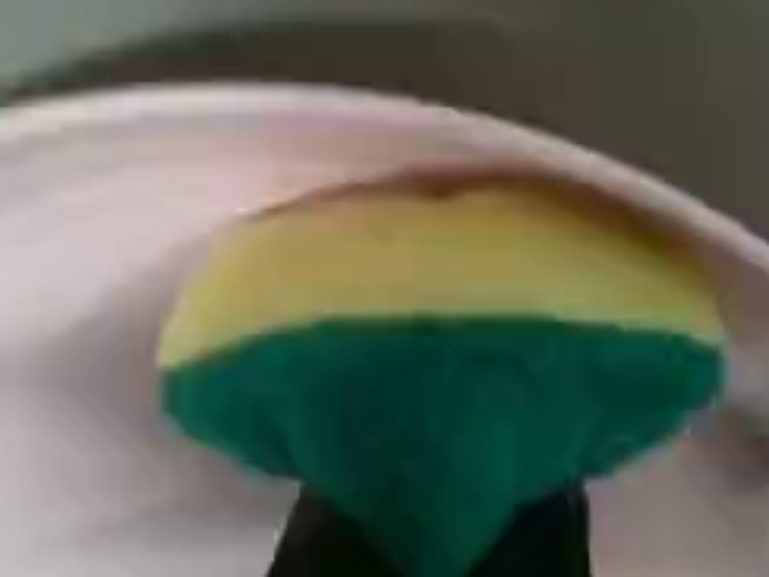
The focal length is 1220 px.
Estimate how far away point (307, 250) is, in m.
0.144
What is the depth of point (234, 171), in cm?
15.0
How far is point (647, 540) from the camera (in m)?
0.178
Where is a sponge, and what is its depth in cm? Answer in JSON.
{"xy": [442, 376], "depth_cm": 13.2}
